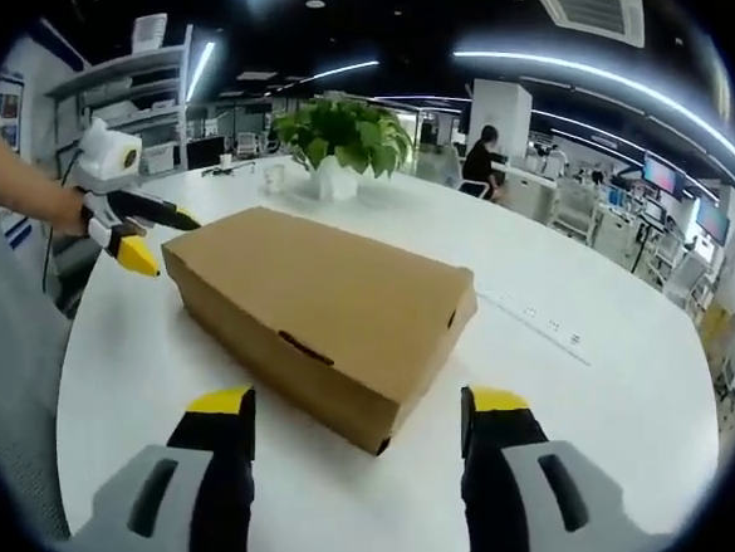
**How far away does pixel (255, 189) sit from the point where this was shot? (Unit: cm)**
81.2 cm

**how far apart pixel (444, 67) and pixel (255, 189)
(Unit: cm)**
528.7 cm

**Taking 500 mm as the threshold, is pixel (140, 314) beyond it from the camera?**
No

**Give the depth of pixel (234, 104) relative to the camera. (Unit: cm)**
499.2 cm

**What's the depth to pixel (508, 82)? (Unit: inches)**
142.2 in

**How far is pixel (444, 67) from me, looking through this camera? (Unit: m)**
3.891 m

